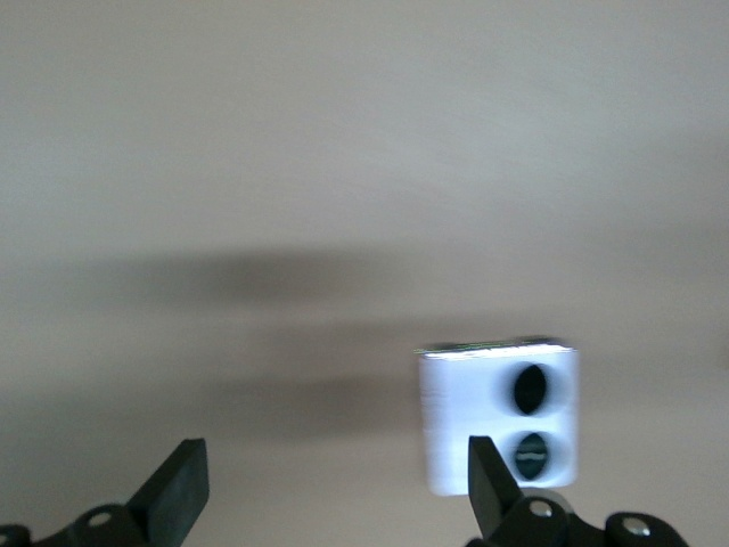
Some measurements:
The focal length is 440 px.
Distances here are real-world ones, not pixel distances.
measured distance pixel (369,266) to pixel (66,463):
21.8 cm
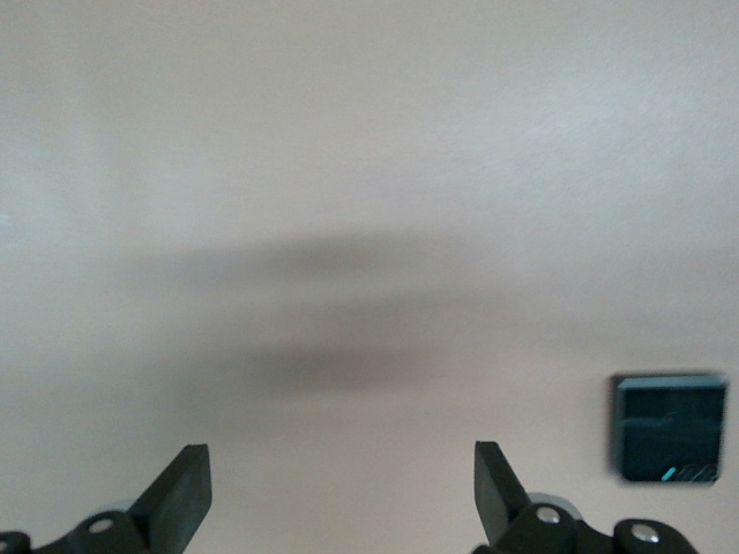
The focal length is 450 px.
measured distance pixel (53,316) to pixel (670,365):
48.8 cm
